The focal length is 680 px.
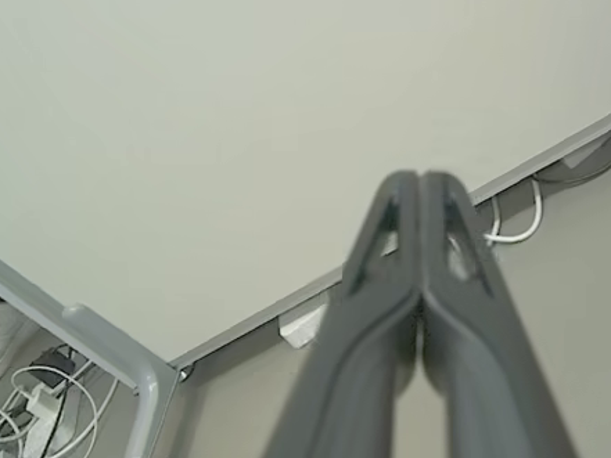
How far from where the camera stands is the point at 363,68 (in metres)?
0.733

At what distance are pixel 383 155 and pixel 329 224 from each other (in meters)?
0.129

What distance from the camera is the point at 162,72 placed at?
2.505 feet

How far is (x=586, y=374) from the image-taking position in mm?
648

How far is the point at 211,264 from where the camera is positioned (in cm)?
94.5

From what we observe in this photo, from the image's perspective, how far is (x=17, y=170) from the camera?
875mm

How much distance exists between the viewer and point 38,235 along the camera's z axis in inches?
36.98

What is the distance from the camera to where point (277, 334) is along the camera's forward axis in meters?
1.085

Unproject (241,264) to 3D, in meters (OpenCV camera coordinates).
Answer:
(-0.083, 0.047, 0.941)

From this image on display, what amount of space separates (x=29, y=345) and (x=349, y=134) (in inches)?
53.65

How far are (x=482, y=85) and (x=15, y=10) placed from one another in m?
0.498

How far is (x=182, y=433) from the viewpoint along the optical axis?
1088mm

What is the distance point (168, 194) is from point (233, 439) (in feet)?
1.167

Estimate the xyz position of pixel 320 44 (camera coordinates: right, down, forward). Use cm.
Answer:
(1.4, -19.8, 72.1)

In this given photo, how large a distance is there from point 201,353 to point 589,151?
630 mm

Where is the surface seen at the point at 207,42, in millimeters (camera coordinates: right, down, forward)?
(-105, -200, 735)

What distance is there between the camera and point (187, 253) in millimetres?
936

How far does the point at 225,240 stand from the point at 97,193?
6.44 inches
